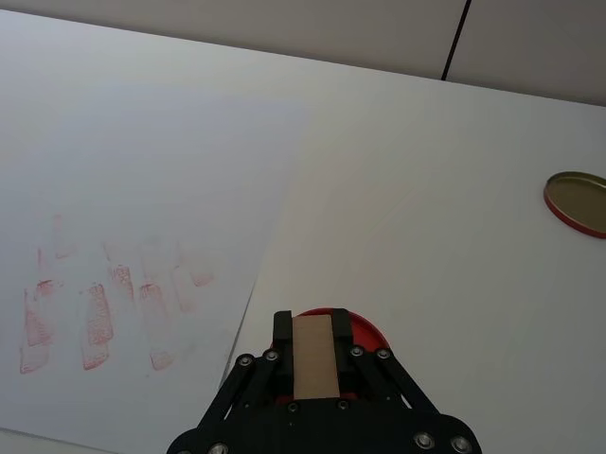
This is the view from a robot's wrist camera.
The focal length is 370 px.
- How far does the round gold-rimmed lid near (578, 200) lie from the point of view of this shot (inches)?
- 11.4 in
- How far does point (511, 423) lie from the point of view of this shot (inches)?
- 7.4 in
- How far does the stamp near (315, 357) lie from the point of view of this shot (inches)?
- 6.1 in
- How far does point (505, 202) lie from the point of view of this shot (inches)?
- 11.5 in
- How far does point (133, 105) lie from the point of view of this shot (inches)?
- 13.7 in
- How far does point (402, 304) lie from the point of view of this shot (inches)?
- 9.0 in
